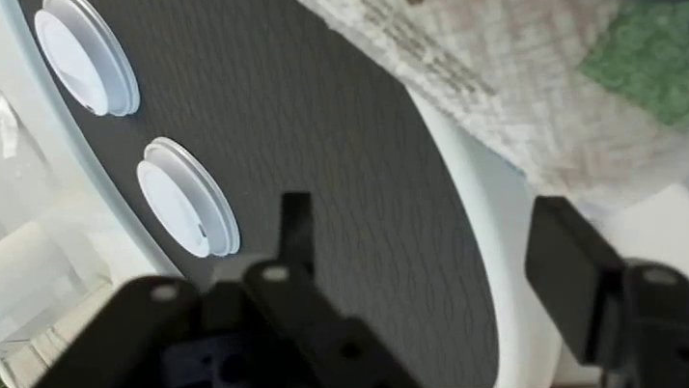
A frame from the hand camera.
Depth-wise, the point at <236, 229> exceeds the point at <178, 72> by 7 cm.
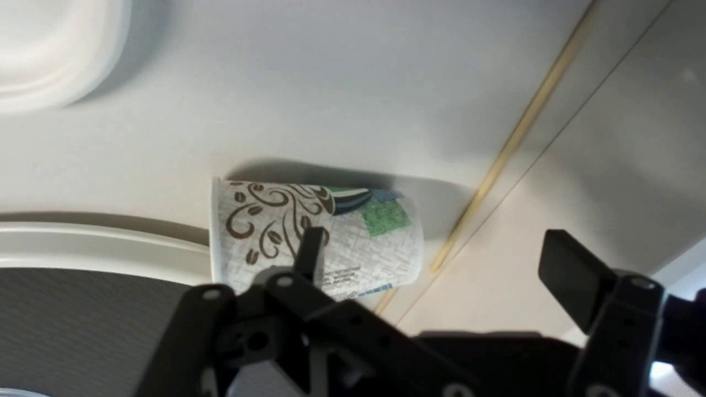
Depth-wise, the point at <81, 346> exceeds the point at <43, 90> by 13 cm.
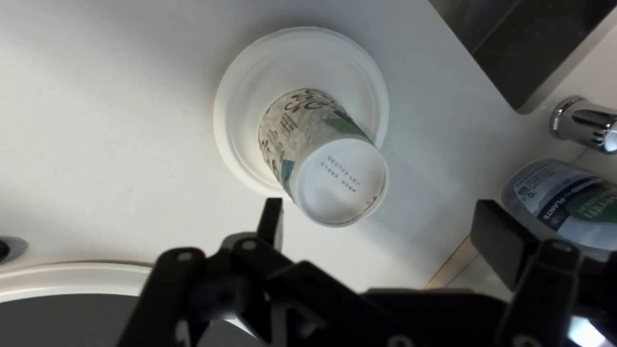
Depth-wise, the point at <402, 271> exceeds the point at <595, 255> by 11 cm.
